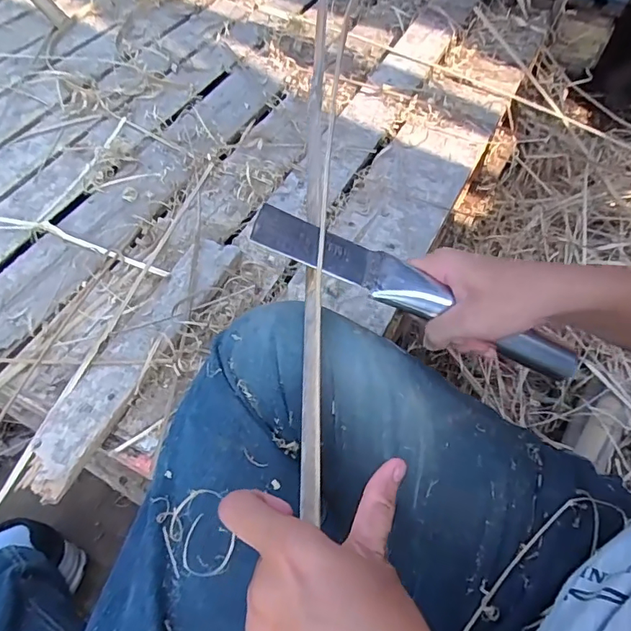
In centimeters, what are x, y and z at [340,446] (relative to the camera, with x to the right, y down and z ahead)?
(1.7, 8.9, 32.9)

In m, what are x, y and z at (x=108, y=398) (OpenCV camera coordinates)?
(-0.190, 0.076, 0.441)

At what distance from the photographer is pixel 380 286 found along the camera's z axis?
1.143ft

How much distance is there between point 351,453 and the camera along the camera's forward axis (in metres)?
0.330

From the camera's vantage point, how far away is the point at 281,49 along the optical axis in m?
0.800

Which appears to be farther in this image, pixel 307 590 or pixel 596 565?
pixel 596 565

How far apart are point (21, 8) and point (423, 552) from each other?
1139 millimetres

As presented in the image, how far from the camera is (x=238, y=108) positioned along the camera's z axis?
2.392 ft

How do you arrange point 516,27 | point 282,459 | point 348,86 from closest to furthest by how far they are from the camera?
point 282,459
point 348,86
point 516,27

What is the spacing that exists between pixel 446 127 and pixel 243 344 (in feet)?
1.725

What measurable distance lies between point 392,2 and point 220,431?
947mm

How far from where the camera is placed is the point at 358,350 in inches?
13.73

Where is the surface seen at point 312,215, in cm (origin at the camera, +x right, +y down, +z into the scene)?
(-0.3, -7.7, 37.1)

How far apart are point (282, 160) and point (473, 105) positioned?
0.318 m

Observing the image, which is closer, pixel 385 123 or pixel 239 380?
pixel 239 380

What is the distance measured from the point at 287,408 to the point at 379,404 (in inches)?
2.58

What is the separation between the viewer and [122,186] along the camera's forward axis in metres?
0.617

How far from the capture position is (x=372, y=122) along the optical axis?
2.306ft

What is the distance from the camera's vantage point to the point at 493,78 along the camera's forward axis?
77.9cm

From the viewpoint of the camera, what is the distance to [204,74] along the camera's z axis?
2.581 feet

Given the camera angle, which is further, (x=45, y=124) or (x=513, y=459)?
(x=45, y=124)

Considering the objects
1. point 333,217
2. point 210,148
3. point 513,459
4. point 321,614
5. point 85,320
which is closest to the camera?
point 321,614

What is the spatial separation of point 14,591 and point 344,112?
0.743m
